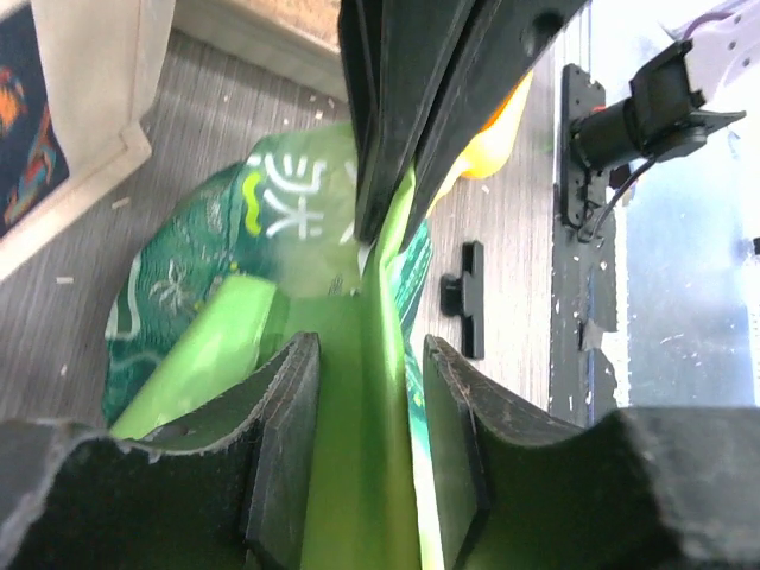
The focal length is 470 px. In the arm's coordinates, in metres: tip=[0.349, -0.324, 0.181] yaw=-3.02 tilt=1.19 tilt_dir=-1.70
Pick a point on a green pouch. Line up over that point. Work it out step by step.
Green pouch: pixel (257, 261)
Where the gripper would land: (370, 344)
Offset right in the picture ≈ -0.027 m
Offset up in the picture ≈ 0.033 m
Picture right, in the arm's axes = (cos(yaw), sin(yaw)) = (cos(-3.02), sin(-3.02)) = (-0.993, -0.121)
Picture up, in the arm's axes = (-sin(yaw), cos(yaw)) = (0.121, -0.993)
Move = offset right × picture right + offset up × picture up = -0.027 × (-0.993, -0.121) + 0.033 × (0.121, -0.993) = (0.031, -0.030) m
Target = tip + move = (0.349, -0.324) + (0.031, -0.030) = (0.380, -0.354) m
Length of the move = √(0.031² + (-0.030)²) = 0.043 m
Already lined up (within 0.02 m)? 0.043 ≥ 0.02, so no
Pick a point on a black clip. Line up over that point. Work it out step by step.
Black clip: pixel (460, 291)
Where the gripper would land: (370, 344)
Offset right in the picture ≈ 0.177 m
Offset up in the picture ≈ 0.070 m
Picture right, in the arm's axes = (cos(yaw), sin(yaw)) = (cos(-3.02), sin(-3.02)) = (-0.993, -0.121)
Picture up, in the arm's axes = (-sin(yaw), cos(yaw)) = (0.121, -0.993)
Move = offset right × picture right + offset up × picture up = 0.177 × (-0.993, -0.121) + 0.070 × (0.121, -0.993) = (-0.167, -0.091) m
Target = tip + move = (0.349, -0.324) + (-0.167, -0.091) = (0.182, -0.415) m
Length of the move = √((-0.167)² + (-0.091)²) = 0.190 m
Already lined up (within 0.02 m)? 0.190 ≥ 0.02, so no
